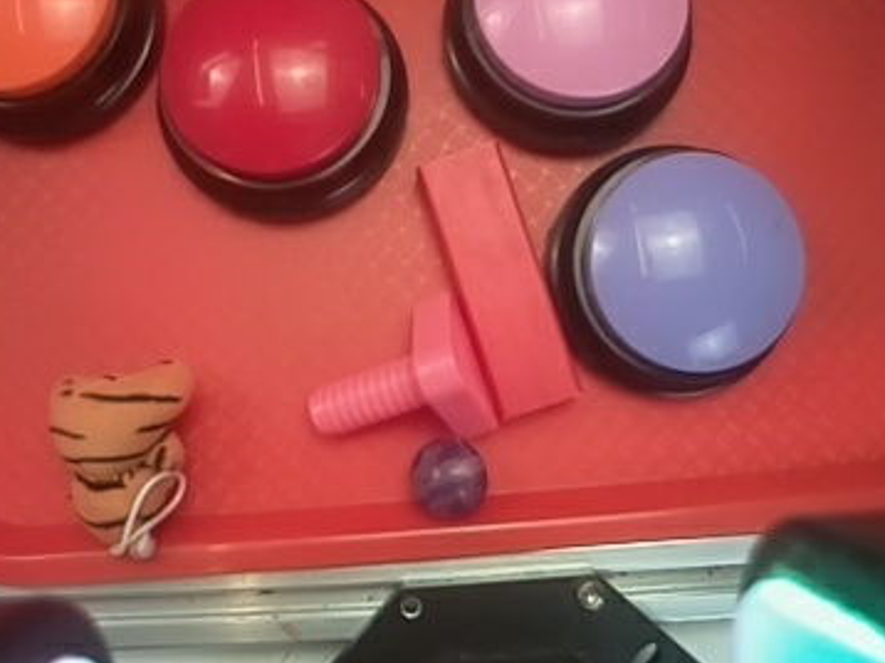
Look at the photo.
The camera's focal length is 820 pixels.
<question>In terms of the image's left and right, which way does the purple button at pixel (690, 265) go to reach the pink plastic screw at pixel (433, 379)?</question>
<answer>Left</answer>
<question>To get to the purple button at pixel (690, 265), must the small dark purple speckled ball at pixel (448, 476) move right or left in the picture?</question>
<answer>Right</answer>
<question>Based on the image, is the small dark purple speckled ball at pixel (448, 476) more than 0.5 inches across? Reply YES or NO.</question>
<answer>YES</answer>
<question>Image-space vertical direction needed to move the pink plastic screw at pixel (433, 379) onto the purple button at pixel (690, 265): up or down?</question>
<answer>Up</answer>
